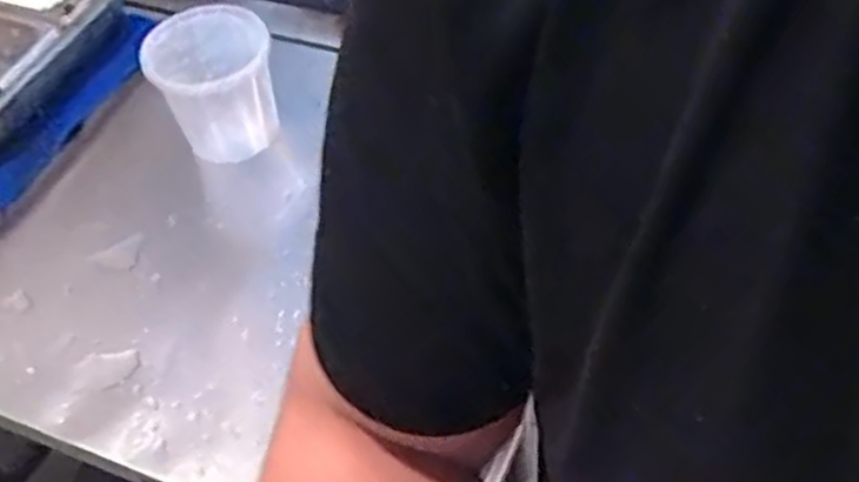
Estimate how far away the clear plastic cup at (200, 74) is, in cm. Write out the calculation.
Endpoints: (214, 3), (214, 163)
Actual size ~ 15.8 cm
Size in pixels = 163 - 3 = 160 px
Focal length ~ 840 px
Distance from the camera = focal length * actual size / size in pixels = 840 * 15.8 / 160 = 83.0 cm
